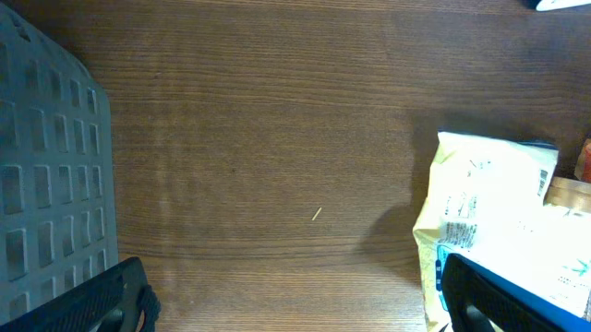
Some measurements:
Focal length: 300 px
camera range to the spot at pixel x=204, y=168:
31.6 centimetres
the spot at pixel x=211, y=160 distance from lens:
31.6 centimetres
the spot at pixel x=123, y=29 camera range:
31.5 centimetres
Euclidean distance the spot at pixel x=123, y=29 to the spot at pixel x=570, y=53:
48.7 centimetres
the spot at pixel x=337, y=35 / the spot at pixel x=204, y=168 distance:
20.1 centimetres
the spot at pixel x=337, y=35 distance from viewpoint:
32.2 centimetres
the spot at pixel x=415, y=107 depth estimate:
32.3 centimetres
